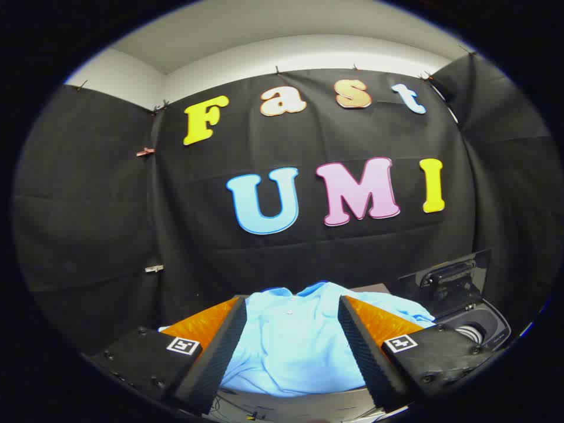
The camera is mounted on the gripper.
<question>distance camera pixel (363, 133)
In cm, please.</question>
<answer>roughly 81 centimetres</answer>
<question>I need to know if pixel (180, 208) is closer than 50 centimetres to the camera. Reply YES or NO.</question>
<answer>NO</answer>
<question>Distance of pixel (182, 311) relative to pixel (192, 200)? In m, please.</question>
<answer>roughly 0.73 metres</answer>
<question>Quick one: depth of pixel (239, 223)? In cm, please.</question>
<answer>roughly 87 centimetres</answer>
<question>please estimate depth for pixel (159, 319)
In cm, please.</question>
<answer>roughly 73 centimetres</answer>
